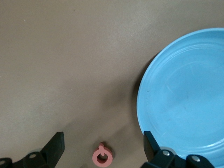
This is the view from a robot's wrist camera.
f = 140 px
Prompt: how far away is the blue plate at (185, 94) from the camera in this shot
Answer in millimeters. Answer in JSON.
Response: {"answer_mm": 204}

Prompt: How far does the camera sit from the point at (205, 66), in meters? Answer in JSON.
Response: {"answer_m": 0.20}

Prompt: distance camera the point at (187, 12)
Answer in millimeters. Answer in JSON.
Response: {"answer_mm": 193}

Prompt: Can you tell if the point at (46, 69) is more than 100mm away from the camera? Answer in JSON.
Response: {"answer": true}

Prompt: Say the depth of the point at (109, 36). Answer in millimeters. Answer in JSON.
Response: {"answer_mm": 198}

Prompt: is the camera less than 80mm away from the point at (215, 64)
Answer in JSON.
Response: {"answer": false}

